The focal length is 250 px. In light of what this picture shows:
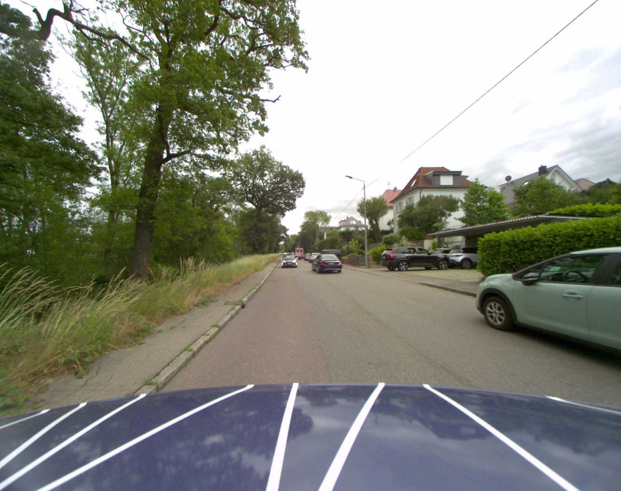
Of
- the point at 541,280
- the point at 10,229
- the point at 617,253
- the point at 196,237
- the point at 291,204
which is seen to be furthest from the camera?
the point at 291,204

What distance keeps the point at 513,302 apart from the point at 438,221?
26.7m

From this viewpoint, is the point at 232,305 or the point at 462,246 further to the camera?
the point at 462,246

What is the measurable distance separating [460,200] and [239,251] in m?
29.1

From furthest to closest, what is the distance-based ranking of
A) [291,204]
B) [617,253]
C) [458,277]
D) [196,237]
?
[291,204], [196,237], [458,277], [617,253]

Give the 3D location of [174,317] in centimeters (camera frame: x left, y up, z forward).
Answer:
(336, -177, 601)

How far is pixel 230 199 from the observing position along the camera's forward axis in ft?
183

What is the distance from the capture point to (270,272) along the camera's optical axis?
21.5 meters

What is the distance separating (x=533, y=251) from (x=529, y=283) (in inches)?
194

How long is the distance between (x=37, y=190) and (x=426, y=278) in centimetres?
1919

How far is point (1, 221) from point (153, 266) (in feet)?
23.5

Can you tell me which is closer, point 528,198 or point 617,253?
point 617,253

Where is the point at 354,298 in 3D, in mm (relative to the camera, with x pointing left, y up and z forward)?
(-1555, -1934, 9284)

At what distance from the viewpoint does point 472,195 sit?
25211 mm

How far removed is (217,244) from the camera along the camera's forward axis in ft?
88.6

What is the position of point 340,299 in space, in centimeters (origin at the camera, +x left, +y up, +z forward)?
(-105, -195, 912)

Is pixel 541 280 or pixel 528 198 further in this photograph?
pixel 528 198

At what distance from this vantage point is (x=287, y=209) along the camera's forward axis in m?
48.6

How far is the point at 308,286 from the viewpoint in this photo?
13.1 meters

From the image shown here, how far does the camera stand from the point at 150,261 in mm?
11725

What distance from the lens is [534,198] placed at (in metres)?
28.6

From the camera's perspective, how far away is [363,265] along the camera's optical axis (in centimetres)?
2738

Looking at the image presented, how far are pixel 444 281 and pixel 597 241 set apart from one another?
6494mm
